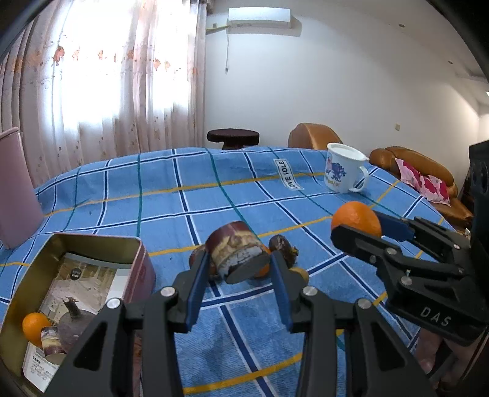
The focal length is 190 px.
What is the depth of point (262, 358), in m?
0.113
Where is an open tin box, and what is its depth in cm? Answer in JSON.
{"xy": [92, 244], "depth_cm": 16.4}
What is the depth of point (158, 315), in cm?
6.0
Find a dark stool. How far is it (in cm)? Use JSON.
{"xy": [233, 136], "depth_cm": 188.4}
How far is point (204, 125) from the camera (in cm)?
234.6
